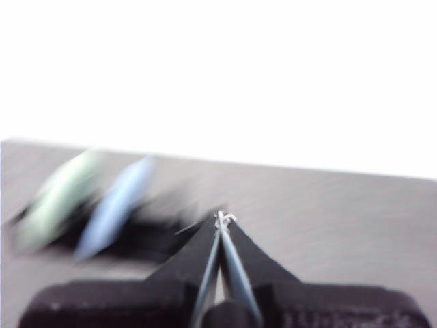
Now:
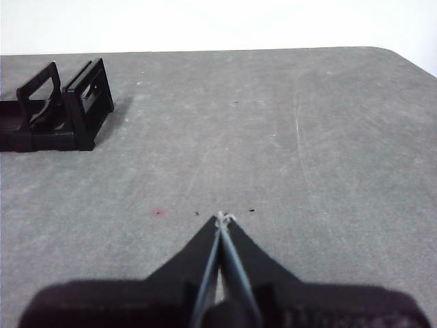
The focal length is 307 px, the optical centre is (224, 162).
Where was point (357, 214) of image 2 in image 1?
out of view
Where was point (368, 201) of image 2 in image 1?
out of view
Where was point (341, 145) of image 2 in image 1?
hidden
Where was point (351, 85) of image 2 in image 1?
[416, 232]
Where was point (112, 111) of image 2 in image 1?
hidden
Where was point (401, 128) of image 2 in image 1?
out of view
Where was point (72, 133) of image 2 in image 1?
hidden
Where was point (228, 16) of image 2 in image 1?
[317, 139]
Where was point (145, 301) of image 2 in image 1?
on the gripper
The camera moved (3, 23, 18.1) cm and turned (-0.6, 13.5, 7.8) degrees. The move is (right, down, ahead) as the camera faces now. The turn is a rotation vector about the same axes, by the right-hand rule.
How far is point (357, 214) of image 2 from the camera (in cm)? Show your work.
In image 1: out of view, so can't triangulate
Depth by eye ≈ 29.0 cm
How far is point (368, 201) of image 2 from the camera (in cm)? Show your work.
In image 1: out of view, so can't triangulate
Depth by eye ≈ 30.4 cm
